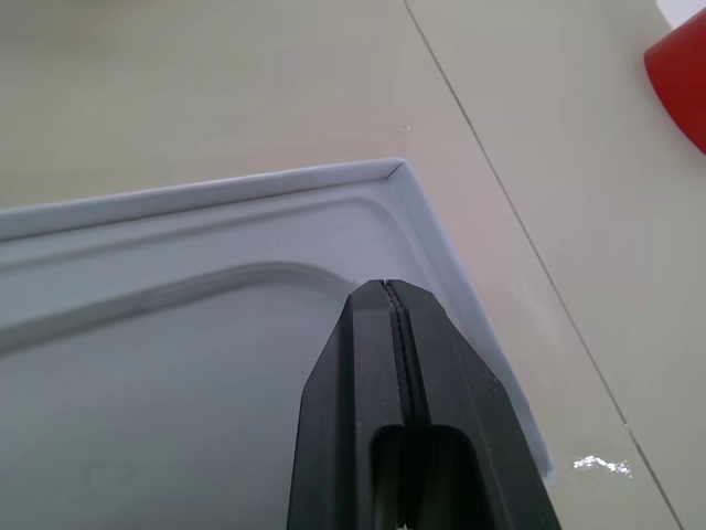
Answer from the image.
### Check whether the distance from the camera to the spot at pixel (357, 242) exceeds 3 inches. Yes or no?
yes

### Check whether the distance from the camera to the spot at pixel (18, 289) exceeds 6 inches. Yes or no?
no

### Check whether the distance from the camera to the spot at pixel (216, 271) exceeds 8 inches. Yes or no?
no

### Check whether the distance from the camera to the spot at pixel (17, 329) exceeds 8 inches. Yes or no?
no

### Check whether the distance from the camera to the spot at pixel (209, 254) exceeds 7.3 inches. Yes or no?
no

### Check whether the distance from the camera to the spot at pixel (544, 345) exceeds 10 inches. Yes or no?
no

